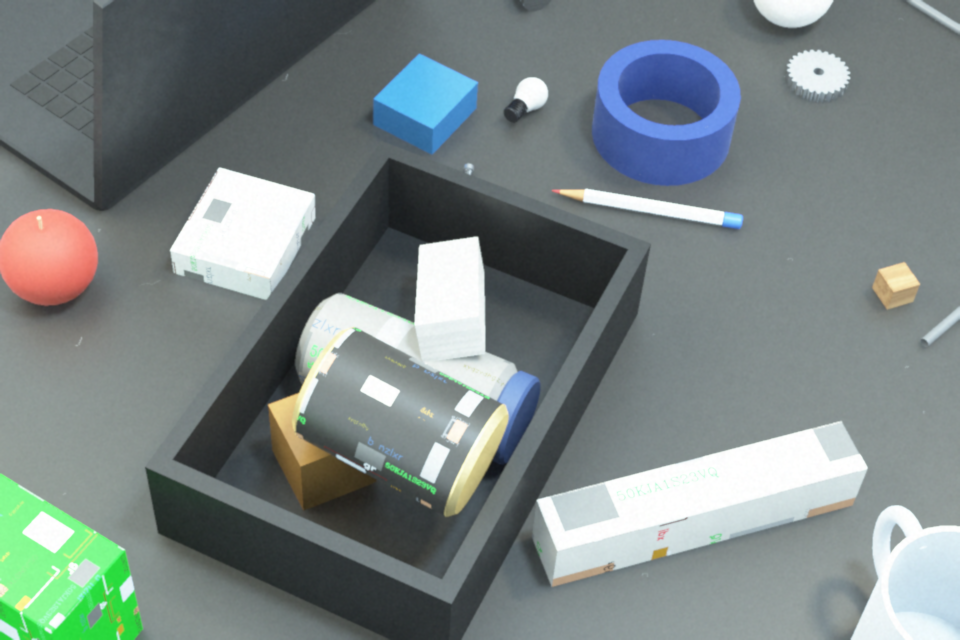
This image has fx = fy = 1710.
- Okay, how far behind pixel (502, 534) does the block at (425, 103) sit?
- 24.5 centimeters
- Along the viewing direction, how far away is the box at (696, 503)?
- 103.8 centimeters
- For pixel (925, 167) and pixel (835, 463), whose distance to the camera is larger?
- Pixel (925, 167)
- What's the distance from my viewpoint to the can at (399, 420)?
- 97.5 centimeters
